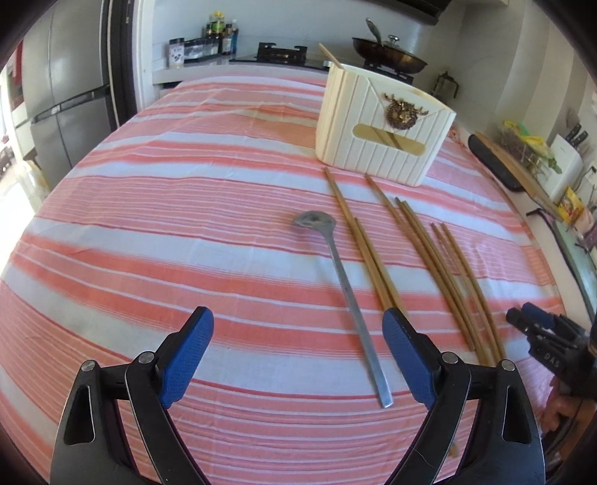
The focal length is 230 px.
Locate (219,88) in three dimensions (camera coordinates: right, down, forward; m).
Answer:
(-0.197, -0.405, 0.463)

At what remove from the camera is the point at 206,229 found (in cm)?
18.5

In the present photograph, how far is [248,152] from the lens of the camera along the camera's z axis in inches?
10.55

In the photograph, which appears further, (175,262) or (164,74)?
(164,74)

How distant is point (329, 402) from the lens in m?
0.12

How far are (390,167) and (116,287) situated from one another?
320 millimetres

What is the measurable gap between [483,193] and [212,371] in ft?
1.66

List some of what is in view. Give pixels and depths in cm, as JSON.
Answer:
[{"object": "spoon", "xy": [353, 305], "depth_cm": 15.9}]

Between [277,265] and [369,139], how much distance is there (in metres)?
0.19

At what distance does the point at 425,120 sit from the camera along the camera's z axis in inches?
8.18

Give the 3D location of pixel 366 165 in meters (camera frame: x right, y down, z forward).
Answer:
(0.088, -0.103, 0.269)

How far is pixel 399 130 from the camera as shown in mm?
225

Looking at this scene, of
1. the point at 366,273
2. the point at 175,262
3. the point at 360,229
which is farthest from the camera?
the point at 360,229

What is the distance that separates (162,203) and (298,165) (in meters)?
0.16

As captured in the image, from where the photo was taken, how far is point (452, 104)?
796 millimetres

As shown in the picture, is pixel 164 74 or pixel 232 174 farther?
pixel 164 74

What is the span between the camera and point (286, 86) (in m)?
0.51

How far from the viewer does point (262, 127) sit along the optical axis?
1.058 ft
